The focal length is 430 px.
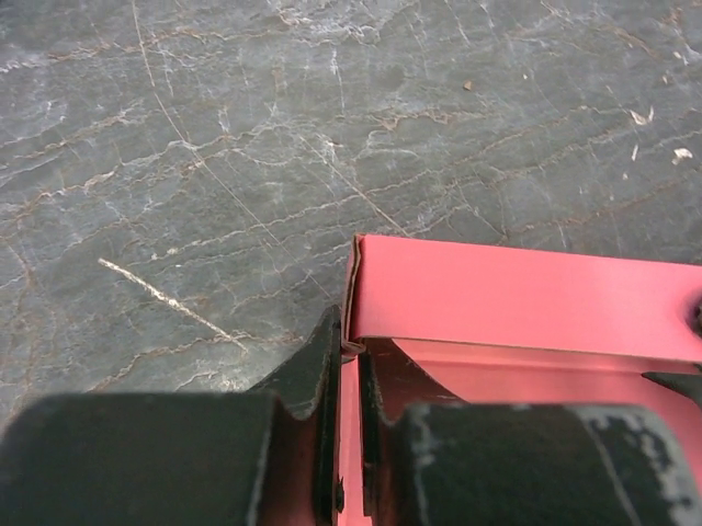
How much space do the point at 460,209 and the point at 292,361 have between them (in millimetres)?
111

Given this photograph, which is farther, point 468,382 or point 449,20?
point 449,20

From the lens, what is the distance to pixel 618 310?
0.311 feet

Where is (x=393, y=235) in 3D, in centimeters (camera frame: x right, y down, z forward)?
(1.5, -1.2, 17.7)

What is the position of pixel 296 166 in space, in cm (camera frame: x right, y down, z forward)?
(-2.6, -4.1, 18.0)

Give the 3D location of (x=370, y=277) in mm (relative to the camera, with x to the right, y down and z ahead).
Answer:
(3, 3, 94)

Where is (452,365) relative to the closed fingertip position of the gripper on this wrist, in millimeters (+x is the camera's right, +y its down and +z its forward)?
(37, 17, 7)

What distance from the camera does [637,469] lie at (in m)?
0.030

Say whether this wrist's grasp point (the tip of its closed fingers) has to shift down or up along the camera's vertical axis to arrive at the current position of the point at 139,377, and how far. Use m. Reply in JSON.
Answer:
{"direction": "down", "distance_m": 0.023}

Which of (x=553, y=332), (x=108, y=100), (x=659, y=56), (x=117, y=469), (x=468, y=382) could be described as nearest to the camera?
(x=117, y=469)

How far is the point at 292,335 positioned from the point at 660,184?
0.175 meters

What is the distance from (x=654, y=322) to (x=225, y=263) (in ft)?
0.463

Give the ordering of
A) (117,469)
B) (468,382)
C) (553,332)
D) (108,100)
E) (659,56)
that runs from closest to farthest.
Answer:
(117,469), (553,332), (468,382), (108,100), (659,56)

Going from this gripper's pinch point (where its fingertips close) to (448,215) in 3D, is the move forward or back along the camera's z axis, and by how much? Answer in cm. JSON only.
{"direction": "forward", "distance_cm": 3.1}

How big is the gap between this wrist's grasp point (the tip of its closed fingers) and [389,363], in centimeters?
5.3

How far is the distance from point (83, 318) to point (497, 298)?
0.499 ft

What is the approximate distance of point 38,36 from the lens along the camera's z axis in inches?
7.22

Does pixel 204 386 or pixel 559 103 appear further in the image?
pixel 559 103

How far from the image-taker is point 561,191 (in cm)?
18.6

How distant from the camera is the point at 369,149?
0.184 m

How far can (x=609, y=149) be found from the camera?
0.630ft

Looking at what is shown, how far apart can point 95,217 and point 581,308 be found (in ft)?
0.571

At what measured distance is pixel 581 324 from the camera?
92 millimetres

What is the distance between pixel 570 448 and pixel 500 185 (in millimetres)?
167

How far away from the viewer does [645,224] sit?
7.34 inches

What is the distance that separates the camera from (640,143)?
194 millimetres
